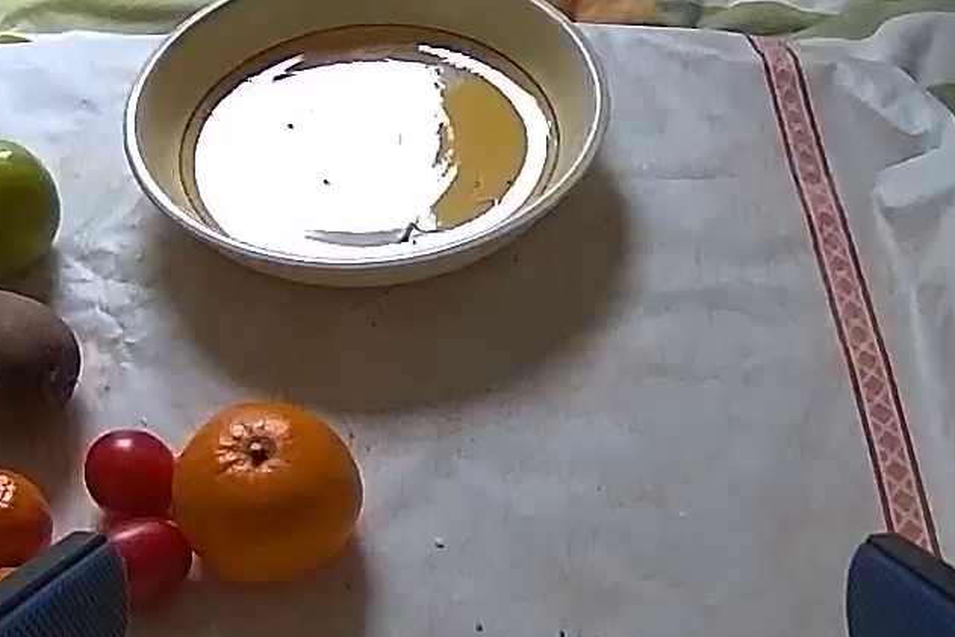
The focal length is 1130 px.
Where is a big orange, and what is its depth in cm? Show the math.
Location: (264, 477)
Opposite edges: (187, 536), (346, 445)
Size in the image = √((346 - 187)² + (536 - 445)²) = 183 px
Actual size ≈ 5.7 cm
Depth = focal length · actual size / size in the image = 1130 · 5.7 / 183 = 35.2 cm
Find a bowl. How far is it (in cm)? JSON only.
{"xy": [356, 121], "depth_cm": 48.7}
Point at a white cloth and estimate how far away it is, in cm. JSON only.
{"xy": [583, 633], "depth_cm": 33.9}
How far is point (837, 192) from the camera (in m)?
0.468
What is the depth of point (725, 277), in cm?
43.6
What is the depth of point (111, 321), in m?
0.420
